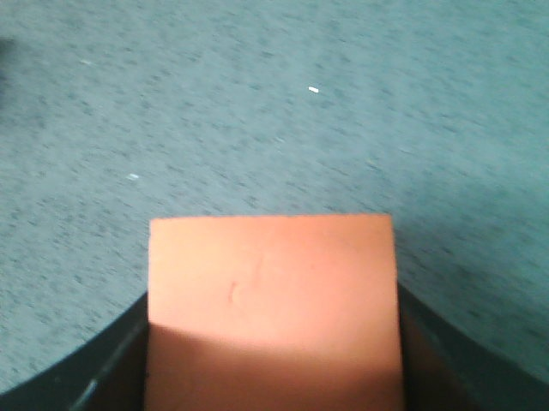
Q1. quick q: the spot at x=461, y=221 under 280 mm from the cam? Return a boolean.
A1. True

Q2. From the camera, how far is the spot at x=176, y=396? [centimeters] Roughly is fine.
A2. 6 cm

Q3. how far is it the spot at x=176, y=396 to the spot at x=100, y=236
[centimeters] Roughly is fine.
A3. 20 cm

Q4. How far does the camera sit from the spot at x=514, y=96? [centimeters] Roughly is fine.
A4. 23 cm

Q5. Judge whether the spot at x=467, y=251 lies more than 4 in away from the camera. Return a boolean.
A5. True

